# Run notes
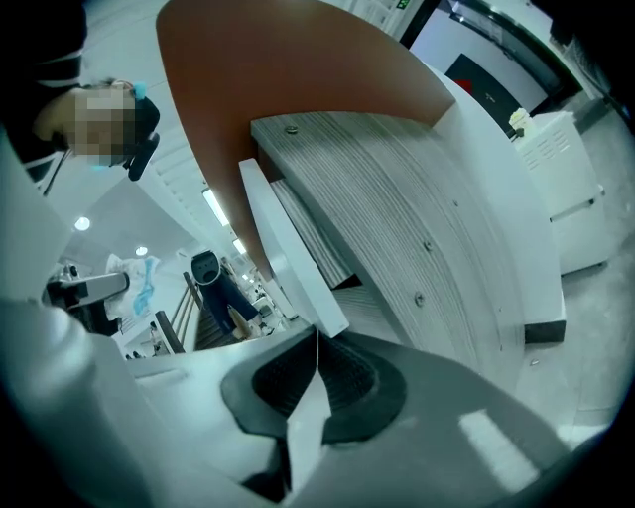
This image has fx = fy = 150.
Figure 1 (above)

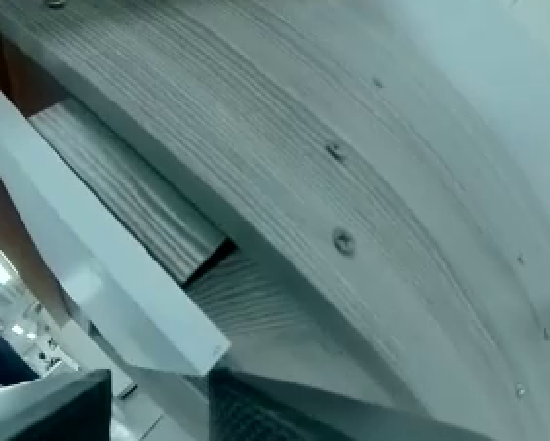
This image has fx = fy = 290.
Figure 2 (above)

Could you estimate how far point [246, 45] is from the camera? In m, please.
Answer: 0.12m
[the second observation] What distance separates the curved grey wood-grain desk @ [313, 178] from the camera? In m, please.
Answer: 0.10m
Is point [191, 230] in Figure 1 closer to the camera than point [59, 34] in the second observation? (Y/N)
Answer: N
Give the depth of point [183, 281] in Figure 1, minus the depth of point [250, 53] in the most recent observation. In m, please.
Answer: 3.35m
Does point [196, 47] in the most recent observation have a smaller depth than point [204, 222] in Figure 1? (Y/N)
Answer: Y
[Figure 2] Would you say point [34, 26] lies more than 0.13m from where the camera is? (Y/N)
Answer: N
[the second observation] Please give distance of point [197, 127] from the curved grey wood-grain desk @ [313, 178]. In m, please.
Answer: 0.04m
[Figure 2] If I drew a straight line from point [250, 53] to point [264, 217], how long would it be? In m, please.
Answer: 0.08m
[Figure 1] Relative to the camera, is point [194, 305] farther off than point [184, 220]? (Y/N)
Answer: Y
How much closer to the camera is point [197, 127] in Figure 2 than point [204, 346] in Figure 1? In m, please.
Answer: 2.12m
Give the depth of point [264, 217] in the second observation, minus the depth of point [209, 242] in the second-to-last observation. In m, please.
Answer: -3.41m
